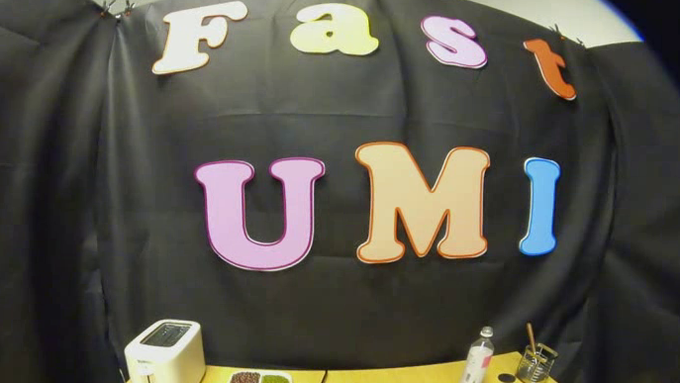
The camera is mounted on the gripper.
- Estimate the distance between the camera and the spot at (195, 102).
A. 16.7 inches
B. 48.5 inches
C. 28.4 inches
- C.
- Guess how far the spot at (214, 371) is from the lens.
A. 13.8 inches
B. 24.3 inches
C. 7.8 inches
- B.
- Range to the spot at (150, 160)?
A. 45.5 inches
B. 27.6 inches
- B.
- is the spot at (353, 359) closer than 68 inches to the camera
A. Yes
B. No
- A.
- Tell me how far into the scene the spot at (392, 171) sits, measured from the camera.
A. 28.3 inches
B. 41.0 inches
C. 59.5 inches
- A.
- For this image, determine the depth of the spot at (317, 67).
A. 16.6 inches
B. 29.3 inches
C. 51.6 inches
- B.
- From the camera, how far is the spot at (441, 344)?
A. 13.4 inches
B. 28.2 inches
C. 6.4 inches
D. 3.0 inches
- B.
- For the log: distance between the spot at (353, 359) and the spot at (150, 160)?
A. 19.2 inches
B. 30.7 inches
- B.
